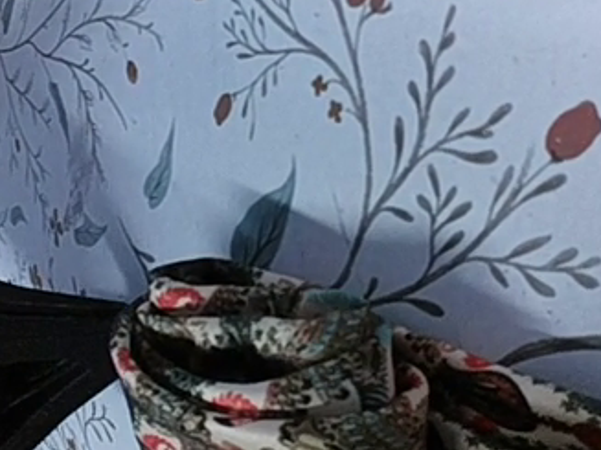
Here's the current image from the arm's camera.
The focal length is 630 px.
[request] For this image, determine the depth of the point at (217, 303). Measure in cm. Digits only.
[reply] 10.9
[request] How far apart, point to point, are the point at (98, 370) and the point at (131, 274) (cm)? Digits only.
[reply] 3.1
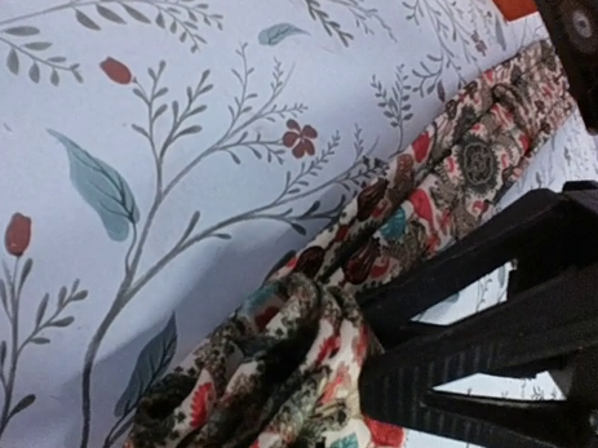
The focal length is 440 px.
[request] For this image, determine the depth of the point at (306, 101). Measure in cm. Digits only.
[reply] 14.7
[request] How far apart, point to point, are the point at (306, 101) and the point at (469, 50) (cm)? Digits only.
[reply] 14.9
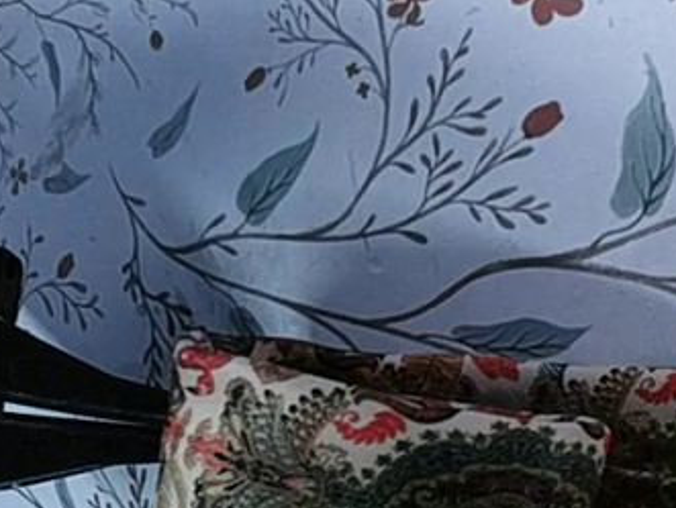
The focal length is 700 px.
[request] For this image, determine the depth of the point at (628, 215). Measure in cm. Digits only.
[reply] 12.8
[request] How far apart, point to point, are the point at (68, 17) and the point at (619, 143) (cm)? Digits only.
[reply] 21.2
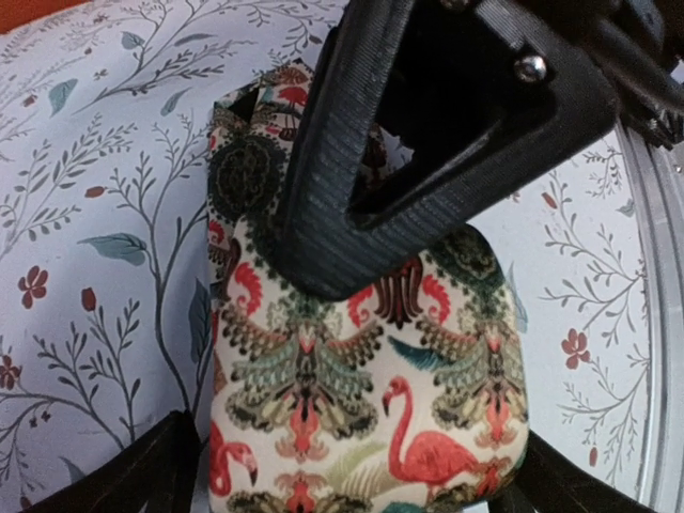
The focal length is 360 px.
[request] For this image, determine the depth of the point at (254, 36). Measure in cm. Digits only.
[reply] 19.7
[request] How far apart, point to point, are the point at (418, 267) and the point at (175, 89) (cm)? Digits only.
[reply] 16.4
